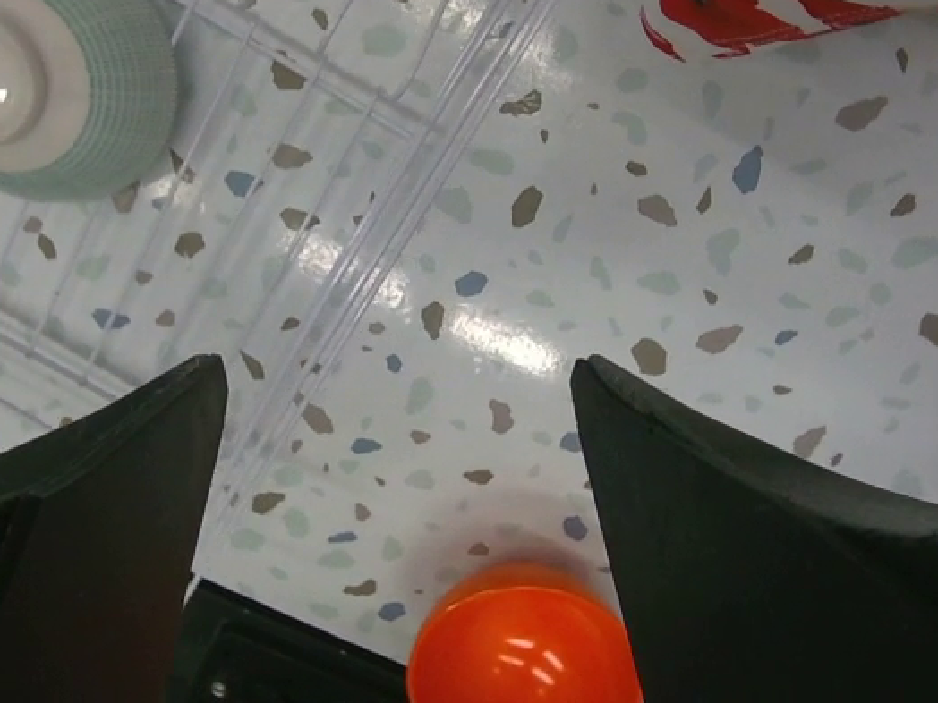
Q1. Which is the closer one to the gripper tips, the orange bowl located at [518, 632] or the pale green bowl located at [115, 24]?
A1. Comparing the orange bowl located at [518, 632] with the pale green bowl located at [115, 24], the fingertips are nearer to the pale green bowl.

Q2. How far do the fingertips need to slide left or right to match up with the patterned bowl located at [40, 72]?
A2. The side offset from the fingertips to the patterned bowl located at [40, 72] works out to 0.13 metres to the left.

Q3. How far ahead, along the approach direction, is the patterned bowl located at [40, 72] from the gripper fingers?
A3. The fingertips would come level with the patterned bowl located at [40, 72] after a forward move of 0.14 metres.

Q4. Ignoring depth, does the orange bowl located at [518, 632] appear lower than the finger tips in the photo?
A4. Yes.

